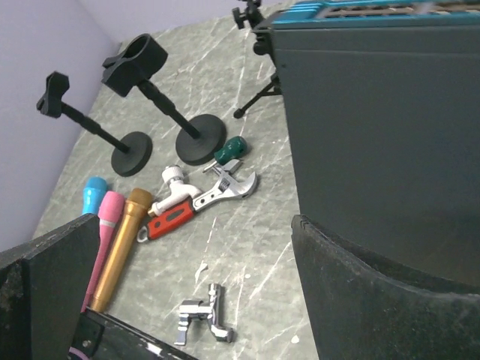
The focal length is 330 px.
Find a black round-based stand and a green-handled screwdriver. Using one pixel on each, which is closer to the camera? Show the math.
Black round-based stand: at (196, 149), depth ≈ 62.3 cm
Green-handled screwdriver: at (234, 149), depth ≈ 56.4 cm
Compare the depths: 56.4 < 62.3
Closer to the camera: green-handled screwdriver
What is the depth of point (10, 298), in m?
0.08
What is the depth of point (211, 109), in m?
0.67
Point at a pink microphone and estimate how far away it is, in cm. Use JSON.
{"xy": [110, 210], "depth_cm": 64.7}
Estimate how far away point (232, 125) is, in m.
0.62
